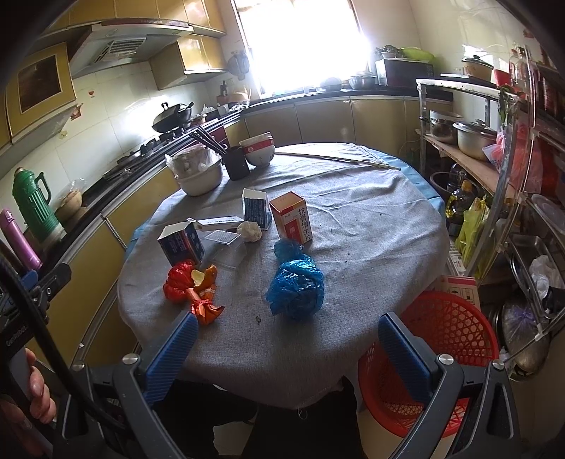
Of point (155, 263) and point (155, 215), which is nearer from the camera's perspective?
point (155, 263)

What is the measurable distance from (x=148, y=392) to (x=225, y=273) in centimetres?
32.2

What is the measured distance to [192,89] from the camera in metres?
1.588

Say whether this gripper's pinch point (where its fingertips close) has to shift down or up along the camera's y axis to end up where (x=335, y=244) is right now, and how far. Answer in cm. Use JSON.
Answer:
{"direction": "up", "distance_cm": 4.5}

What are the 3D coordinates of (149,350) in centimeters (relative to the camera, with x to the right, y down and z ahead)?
(-5.9, 4.4, 7.2)

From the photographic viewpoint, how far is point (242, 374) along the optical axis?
23.5 cm

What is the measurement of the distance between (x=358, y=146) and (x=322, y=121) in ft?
3.105

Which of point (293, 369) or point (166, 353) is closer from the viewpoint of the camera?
point (166, 353)

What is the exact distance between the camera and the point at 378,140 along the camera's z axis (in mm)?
1411

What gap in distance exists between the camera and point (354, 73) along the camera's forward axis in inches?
56.36

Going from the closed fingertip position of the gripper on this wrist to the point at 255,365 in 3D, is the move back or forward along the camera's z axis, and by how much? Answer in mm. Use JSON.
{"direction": "forward", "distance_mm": 110}

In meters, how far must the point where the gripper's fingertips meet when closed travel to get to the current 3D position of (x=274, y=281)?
0.128

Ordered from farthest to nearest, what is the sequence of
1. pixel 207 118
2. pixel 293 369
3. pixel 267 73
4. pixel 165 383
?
pixel 267 73, pixel 207 118, pixel 293 369, pixel 165 383

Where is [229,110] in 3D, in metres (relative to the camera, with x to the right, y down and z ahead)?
(-0.516, -1.250, 1.622)

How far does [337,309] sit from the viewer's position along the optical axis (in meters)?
0.273

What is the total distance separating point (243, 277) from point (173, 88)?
2.035 metres

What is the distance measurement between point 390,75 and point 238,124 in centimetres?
128.5

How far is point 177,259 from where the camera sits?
0.378 meters

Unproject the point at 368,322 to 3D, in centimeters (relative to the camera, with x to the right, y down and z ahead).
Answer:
(10.3, 9.3, 24.8)

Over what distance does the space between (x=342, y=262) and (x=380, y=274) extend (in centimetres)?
6.3

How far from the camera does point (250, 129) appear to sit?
159.1cm

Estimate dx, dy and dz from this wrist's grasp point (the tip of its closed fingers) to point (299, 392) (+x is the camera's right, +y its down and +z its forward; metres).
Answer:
(0.015, 0.134, 0.089)

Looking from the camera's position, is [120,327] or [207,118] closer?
[120,327]

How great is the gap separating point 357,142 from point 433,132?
0.794 m

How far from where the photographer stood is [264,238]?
16.46 inches

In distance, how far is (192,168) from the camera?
0.611 meters

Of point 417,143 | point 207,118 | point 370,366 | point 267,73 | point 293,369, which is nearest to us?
point 293,369
